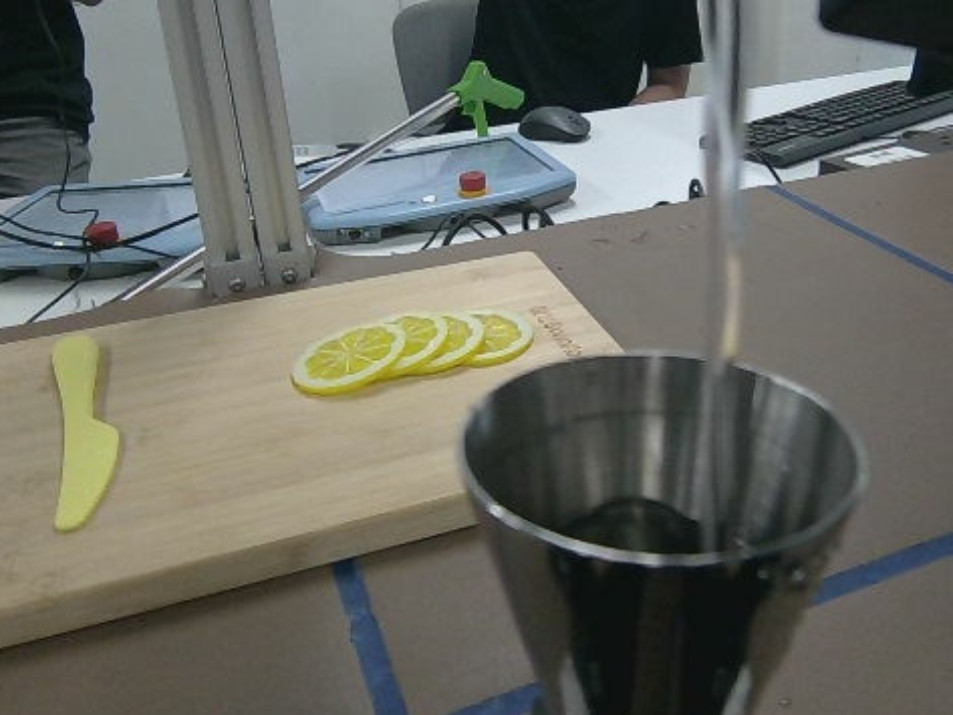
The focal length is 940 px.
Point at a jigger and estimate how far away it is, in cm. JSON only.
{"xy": [653, 619], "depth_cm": 10.1}
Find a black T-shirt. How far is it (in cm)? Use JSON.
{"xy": [573, 19], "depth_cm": 172.7}
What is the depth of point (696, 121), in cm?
136.9
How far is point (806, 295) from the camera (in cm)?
57.8
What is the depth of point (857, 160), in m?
0.942
